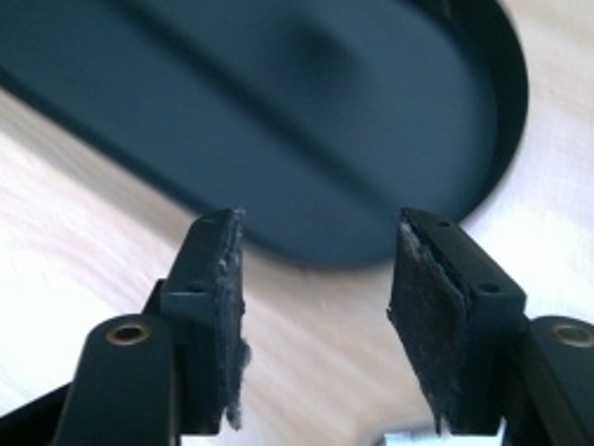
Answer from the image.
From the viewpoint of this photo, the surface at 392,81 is 9.4 inches away.
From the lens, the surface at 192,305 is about 2.9 inches away.
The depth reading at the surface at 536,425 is 2.6 inches.
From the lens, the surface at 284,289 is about 8.7 inches away.
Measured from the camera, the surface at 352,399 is 8.3 inches away.
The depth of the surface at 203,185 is 9.0 inches.
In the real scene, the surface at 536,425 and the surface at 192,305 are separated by 1.9 inches, point to point.
